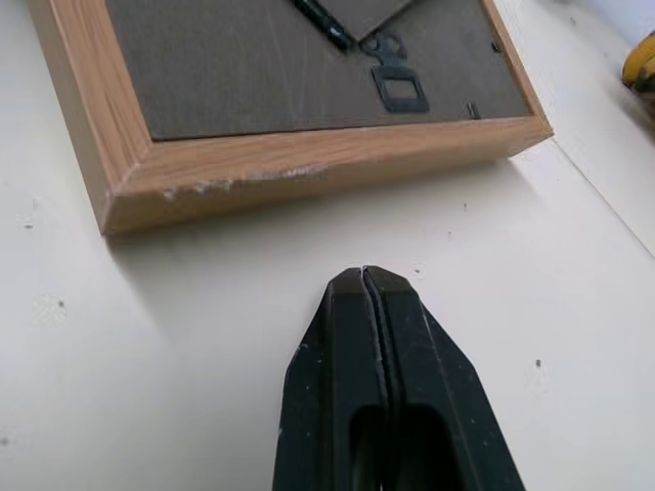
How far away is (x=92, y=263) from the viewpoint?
86mm

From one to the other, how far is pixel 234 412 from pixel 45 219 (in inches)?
2.32

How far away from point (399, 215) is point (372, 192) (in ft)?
0.041

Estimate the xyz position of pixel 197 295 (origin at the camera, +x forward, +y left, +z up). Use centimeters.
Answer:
(8.7, 2.8, -1.1)

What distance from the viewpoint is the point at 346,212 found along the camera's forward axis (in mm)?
120

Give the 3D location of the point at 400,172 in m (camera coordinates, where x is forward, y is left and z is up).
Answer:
(0.136, -0.026, 0.025)

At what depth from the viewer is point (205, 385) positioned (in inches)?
3.34

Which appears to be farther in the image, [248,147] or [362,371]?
[248,147]

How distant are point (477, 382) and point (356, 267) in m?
0.051

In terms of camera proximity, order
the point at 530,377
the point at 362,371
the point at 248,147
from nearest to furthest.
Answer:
the point at 362,371 < the point at 248,147 < the point at 530,377

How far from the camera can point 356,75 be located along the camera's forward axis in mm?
121

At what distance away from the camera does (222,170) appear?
83 millimetres

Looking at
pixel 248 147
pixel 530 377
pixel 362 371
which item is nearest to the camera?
pixel 362 371

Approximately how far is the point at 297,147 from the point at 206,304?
4.1cm

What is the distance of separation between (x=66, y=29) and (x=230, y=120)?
3.5 cm

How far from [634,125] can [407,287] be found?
0.336 meters

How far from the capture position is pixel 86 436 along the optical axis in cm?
7.1

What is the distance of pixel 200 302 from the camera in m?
0.087

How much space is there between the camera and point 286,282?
0.323ft

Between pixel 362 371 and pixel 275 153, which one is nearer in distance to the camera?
pixel 362 371

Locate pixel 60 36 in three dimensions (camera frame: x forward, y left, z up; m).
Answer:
(0.078, 0.052, 0.041)

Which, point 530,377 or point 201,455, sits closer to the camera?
point 201,455

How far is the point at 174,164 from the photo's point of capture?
0.253 ft
